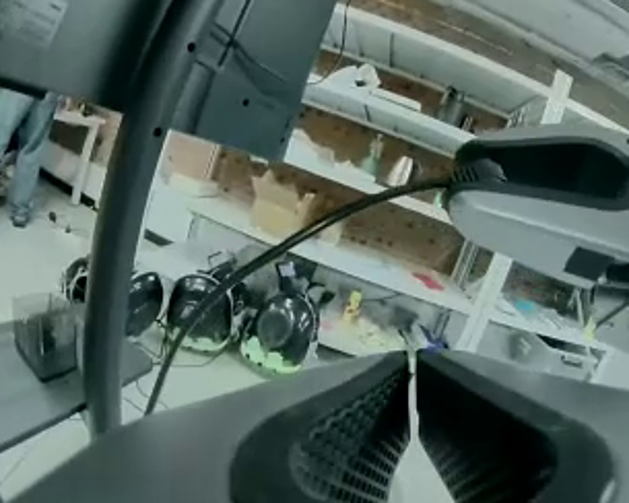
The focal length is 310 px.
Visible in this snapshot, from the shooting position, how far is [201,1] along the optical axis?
0.271 metres

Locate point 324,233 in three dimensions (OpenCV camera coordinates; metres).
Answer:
(0.056, -0.098, 1.795)

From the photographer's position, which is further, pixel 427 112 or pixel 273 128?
pixel 427 112

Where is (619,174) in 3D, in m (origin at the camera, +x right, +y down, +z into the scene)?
(0.150, -0.035, 0.104)

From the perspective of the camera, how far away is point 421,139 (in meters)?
1.913

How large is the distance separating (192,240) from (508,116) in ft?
8.363

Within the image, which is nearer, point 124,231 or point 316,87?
point 124,231

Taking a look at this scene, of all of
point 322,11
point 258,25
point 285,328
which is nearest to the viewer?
point 258,25

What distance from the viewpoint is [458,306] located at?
1550 millimetres

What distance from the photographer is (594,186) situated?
0.403 ft

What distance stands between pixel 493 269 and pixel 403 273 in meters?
0.515

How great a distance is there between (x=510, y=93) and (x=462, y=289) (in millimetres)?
1346

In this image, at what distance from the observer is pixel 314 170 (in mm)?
1597

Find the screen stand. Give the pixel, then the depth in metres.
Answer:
(143,114), 0.301 metres

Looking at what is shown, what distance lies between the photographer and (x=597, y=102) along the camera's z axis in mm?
1632

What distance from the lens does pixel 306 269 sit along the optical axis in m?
2.198

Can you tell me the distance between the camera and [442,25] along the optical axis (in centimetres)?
182.7

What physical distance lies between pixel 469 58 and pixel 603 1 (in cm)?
103.8
